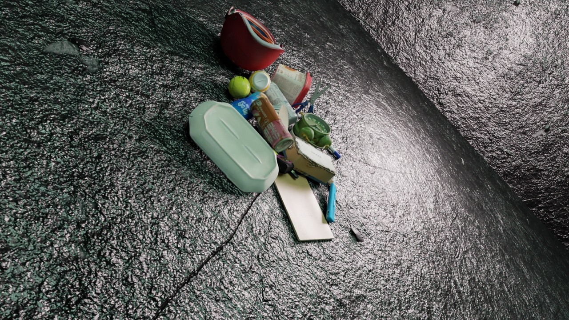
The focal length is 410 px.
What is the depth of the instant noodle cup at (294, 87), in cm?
138.5
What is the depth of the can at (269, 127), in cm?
107.1
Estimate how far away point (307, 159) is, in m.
1.169
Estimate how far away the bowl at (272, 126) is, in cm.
116.6
